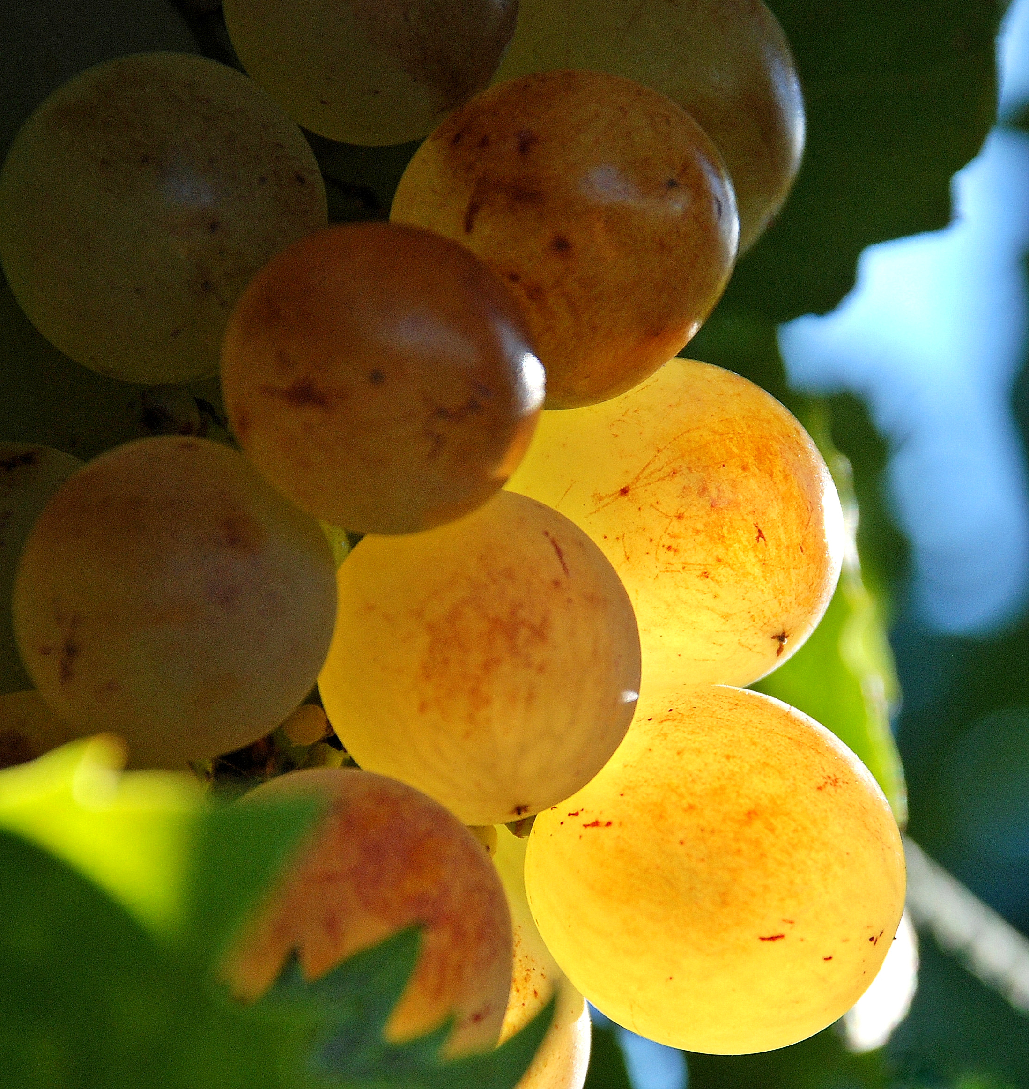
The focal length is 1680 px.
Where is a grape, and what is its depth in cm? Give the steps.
Pixel: (721, 876)
Opposite edges: (541, 931), (891, 820)
Size in pixels = sqrt((891 - 541)^2 + (931 - 820)^2) = 367 px
True size ≈ 1.8 cm
Distance from the camera = focal length * true size / size in pixels = 1680 * 1.8 / 367 = 8.2 cm
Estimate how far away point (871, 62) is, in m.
0.10
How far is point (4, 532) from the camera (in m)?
0.08
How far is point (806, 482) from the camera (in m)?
0.09
